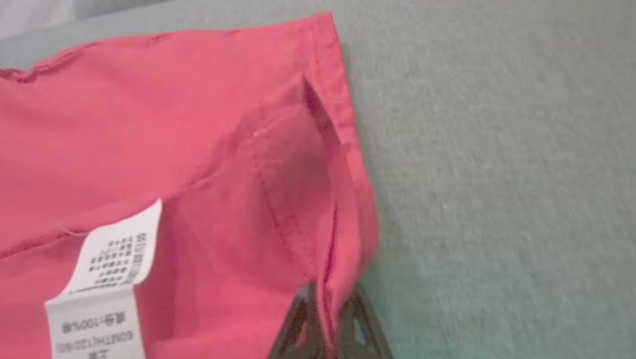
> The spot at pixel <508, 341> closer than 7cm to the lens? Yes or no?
No.
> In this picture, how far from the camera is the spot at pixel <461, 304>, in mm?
Around 142mm.
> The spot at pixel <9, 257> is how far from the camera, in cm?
Around 17cm.
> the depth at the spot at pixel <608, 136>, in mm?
Around 184mm.
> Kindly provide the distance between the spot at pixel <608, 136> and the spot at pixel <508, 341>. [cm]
Around 11cm.
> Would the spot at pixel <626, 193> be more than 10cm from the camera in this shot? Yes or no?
Yes.
